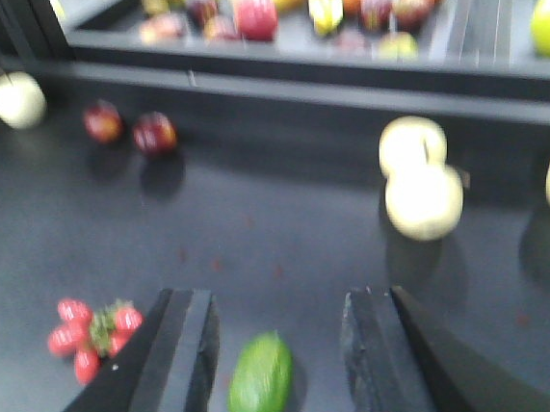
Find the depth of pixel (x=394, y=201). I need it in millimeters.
536 mm
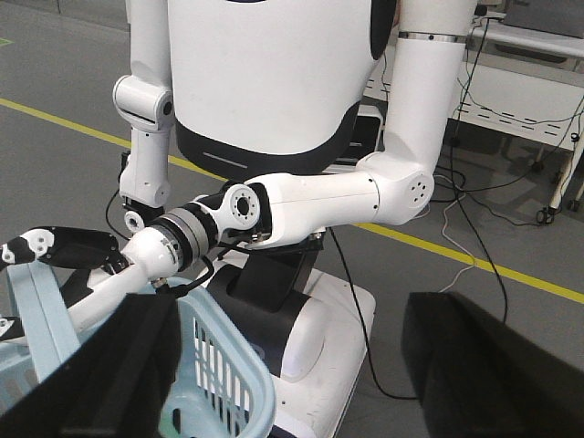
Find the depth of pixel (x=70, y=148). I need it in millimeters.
2203 mm
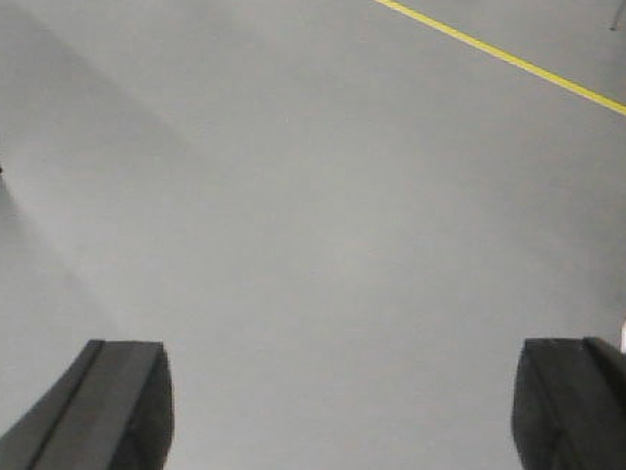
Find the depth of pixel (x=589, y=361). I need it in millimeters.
130 mm
